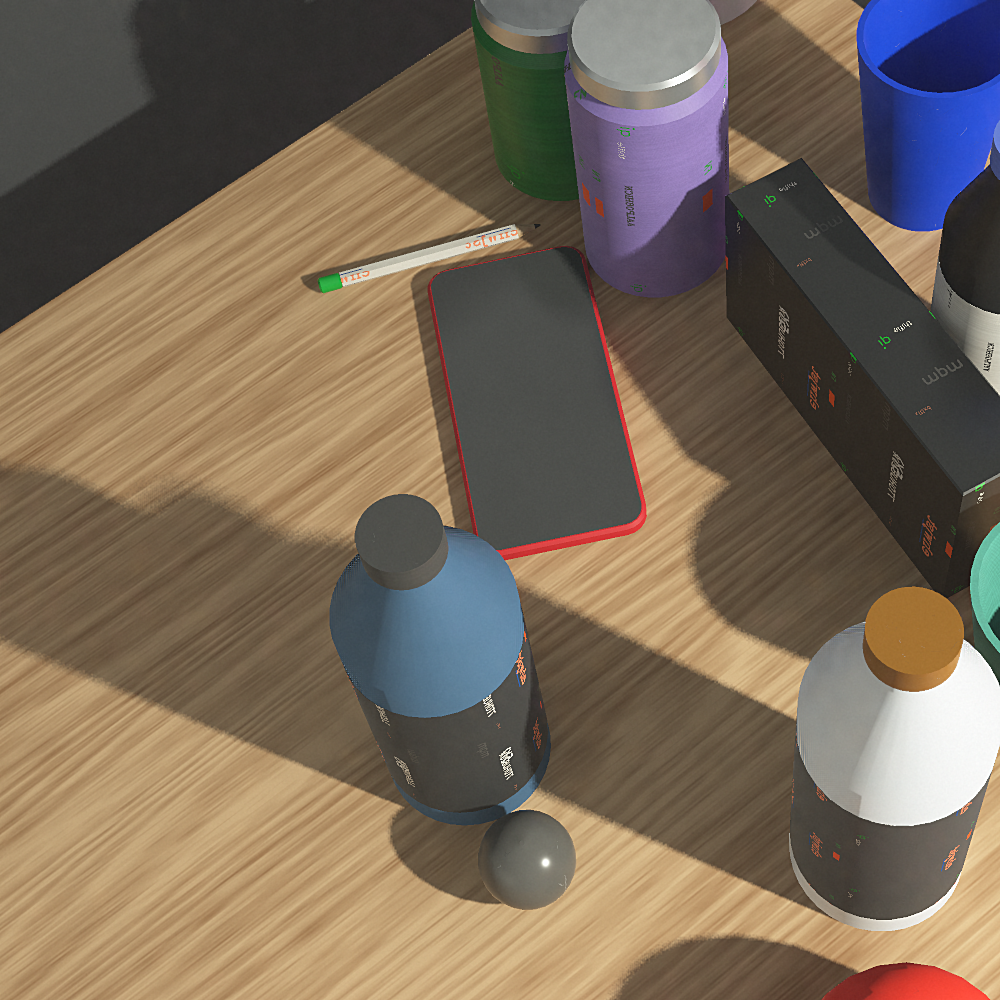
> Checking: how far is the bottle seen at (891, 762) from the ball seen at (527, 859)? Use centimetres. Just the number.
17.4
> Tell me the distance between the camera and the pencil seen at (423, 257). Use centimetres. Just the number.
91.8
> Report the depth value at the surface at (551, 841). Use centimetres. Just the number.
73.4
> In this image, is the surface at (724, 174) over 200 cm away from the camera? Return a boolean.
false
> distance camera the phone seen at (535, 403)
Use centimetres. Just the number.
86.7
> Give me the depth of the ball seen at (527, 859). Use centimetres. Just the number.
72.9
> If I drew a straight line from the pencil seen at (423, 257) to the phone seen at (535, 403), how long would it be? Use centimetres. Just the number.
10.4
